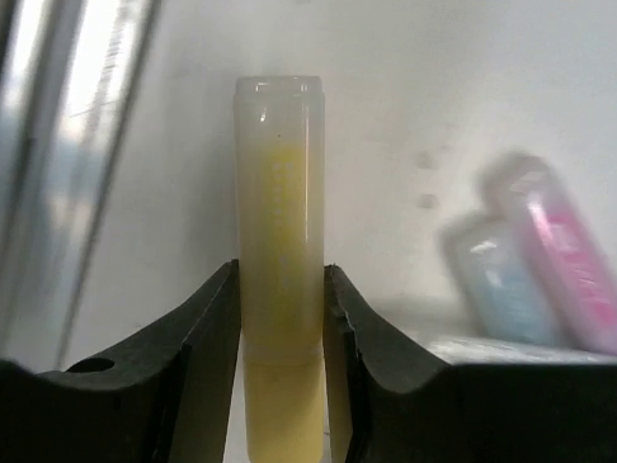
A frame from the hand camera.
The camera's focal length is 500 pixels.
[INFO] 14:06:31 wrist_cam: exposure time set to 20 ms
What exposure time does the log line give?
20 ms
Need the farther of pixel 389,206 and the yellow highlighter at 279,278 from the camera.
Pixel 389,206, I'd say.
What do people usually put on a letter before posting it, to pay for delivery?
A postage stamp
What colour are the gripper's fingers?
The gripper's fingers are black.
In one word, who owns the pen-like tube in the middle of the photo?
Unknown; the photo can't tell me that.
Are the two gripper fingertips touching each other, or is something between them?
They are apart, with a pen-like tube between them.
